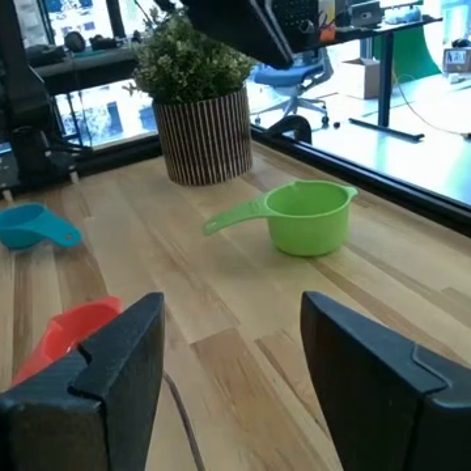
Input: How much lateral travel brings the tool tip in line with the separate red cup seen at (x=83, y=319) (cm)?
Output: left by 9.9 centimetres
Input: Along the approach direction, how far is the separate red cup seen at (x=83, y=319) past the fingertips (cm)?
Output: ~18.6 centimetres
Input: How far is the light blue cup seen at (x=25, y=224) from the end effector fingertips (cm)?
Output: ~43.5 centimetres
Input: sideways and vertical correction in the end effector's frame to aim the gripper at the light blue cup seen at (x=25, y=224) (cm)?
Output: left by 21.1 centimetres, down by 10.2 centimetres
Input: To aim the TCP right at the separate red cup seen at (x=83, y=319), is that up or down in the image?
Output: down
